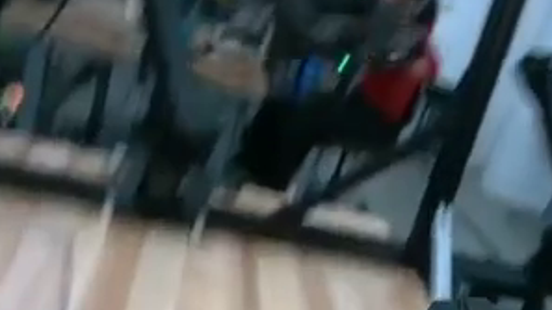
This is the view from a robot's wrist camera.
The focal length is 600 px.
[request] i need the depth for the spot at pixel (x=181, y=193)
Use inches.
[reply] About 31.6 inches
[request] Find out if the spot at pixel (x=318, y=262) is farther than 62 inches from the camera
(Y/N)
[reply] N
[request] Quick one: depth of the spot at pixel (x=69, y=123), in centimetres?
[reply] About 262.3 centimetres
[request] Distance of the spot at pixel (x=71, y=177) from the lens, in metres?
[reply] About 0.818 metres
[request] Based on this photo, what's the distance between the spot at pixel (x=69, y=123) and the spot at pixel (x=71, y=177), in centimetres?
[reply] About 189.1 centimetres
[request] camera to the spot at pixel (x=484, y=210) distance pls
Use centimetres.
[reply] About 398.8 centimetres
